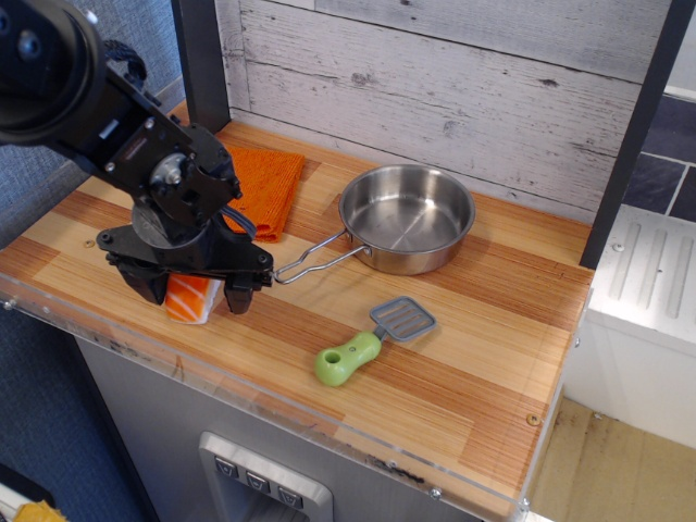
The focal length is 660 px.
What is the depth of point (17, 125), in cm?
19.9
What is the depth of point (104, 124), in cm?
23.7
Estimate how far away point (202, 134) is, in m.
0.321
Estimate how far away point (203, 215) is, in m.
0.320
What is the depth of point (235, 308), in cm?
42.0
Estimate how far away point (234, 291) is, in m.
0.391
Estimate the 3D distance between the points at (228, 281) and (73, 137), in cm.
17.6
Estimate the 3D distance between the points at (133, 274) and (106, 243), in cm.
2.4
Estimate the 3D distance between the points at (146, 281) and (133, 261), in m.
0.016
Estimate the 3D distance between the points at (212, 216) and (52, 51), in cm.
13.8
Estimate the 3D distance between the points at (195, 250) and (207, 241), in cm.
2.0
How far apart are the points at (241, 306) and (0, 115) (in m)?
0.230
